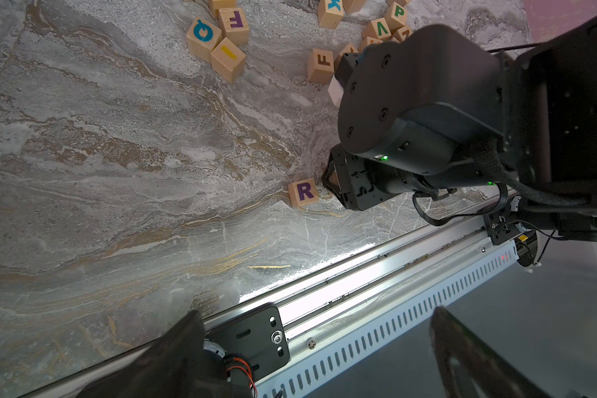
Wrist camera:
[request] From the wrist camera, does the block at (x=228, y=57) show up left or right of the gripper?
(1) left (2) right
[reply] (1)
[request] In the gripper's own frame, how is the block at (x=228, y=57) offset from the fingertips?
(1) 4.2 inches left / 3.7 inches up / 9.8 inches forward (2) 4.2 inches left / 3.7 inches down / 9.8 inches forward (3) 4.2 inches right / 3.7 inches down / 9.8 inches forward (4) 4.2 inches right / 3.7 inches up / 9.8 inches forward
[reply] (1)
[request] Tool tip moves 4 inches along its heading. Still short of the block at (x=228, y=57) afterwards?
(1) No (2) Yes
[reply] (2)
